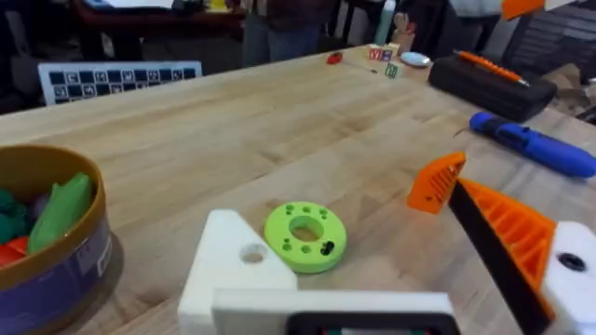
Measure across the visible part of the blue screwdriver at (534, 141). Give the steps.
Actual span ≈ 4.8 cm
Edges: (528, 158), (538, 132)
Apparent span = √((538 − 528)² + (158 − 132)²) = 28 px
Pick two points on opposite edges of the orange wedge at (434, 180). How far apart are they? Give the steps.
Actual span ≈ 8.1 cm
Edges: (422, 211), (446, 154)
Apparent span = √((446 − 422)² + (211 − 154)²) = 62 px
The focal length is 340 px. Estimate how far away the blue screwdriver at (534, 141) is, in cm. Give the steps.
Depth = focal length × actual span ÷ apparent span = 340 × 4.8 ÷ 28 = 58.3 cm
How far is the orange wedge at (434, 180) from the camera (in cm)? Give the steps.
Depth = focal length × actual span ÷ apparent span = 340 × 8.1 ÷ 62 = 44.4 cm
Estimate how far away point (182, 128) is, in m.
0.525
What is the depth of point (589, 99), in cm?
131.4
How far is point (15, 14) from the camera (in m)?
2.313
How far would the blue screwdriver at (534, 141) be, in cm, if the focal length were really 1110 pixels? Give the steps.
Depth = focal length × actual span ÷ apparent span = 1110 × 4.8 ÷ 28 = 190.3 cm
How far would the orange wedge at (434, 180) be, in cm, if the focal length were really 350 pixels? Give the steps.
Depth = focal length × actual span ÷ apparent span = 350 × 8.1 ÷ 62 = 45.7 cm
